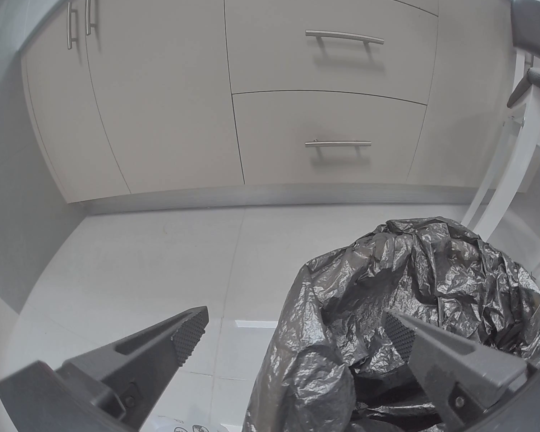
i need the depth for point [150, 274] It's roughly 16.2 in from the lens.
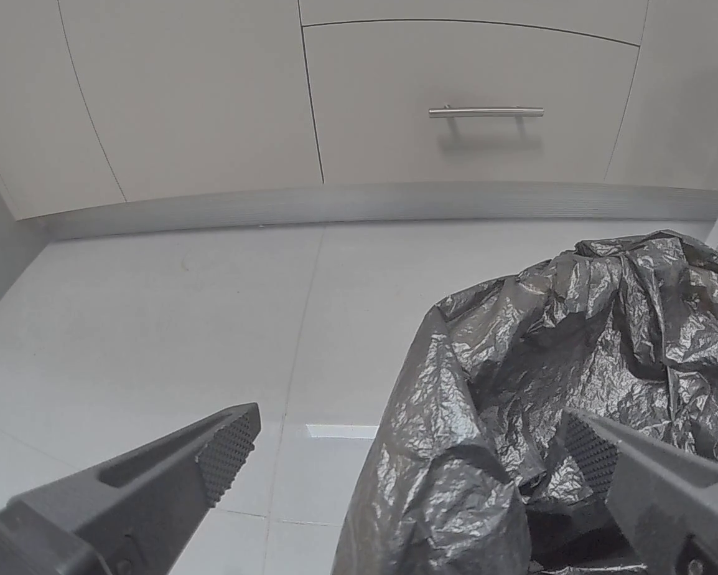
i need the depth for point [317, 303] It's roughly 18.0 in from the lens.
